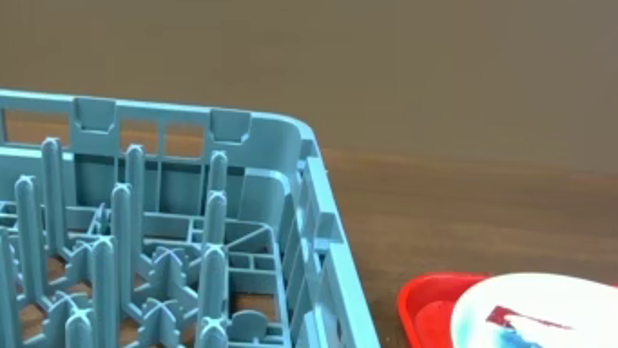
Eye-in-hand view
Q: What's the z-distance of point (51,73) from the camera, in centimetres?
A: about 57.7 centimeters
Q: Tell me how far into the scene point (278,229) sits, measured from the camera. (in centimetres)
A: about 42.3 centimeters
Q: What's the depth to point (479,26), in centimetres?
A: about 60.3 centimeters
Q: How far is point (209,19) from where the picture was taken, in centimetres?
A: about 57.0 centimeters
